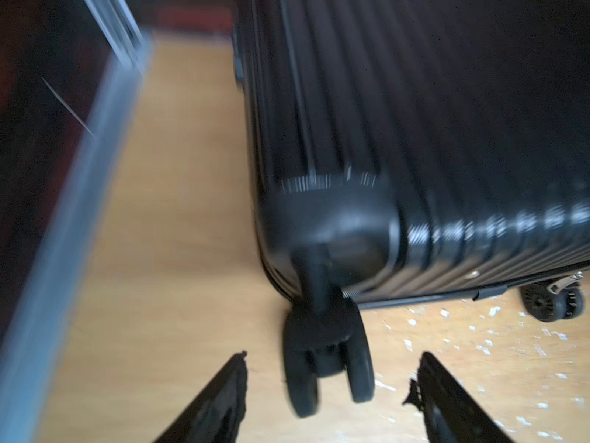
- Can you tell how far the surface at (81, 360) is from the camera?
- 11.5 inches
- Does the surface at (280, 119) lie farther from the camera than the surface at (86, 132)? Reply YES or NO.
- NO
- Quick one: the surface at (309, 312) or the surface at (74, 265), which is farther out from the camera?
- The surface at (74, 265)
- How far would I have to move to get from the surface at (280, 119) to the surface at (81, 360) in a straight line?
- 12.9 inches
- Find the distance between the surface at (74, 265) and the surface at (339, 197).
- 14.3 inches
